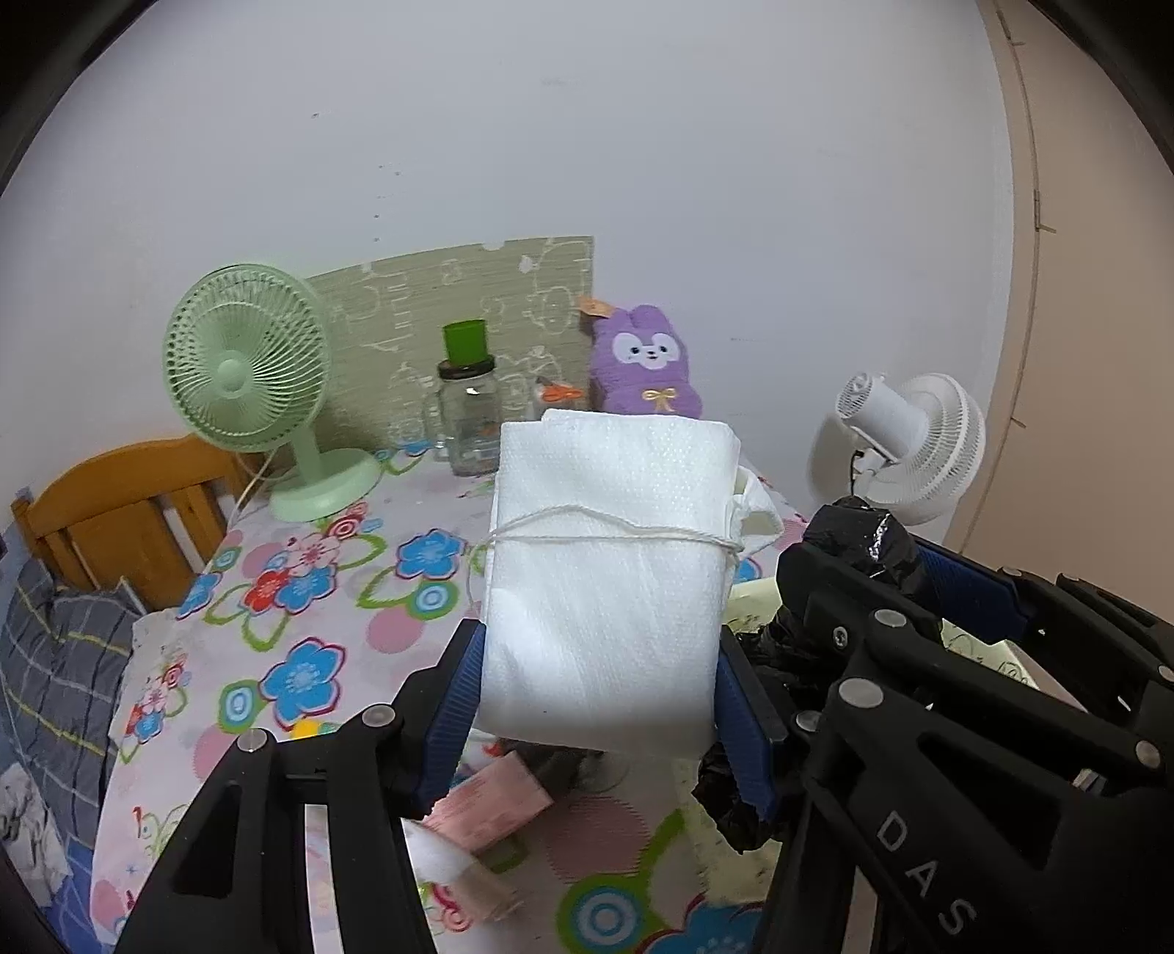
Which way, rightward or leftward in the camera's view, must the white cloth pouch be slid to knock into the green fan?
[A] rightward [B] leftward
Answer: [B] leftward
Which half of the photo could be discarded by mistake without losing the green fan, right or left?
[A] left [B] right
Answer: [B] right
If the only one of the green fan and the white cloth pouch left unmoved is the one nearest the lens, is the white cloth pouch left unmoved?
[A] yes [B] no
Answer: [A] yes
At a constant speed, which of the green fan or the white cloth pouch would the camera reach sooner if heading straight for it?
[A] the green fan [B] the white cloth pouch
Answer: [B] the white cloth pouch
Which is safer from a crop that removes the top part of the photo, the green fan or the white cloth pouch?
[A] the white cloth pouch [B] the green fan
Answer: [A] the white cloth pouch
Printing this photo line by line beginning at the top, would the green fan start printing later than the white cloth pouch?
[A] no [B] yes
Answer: [A] no
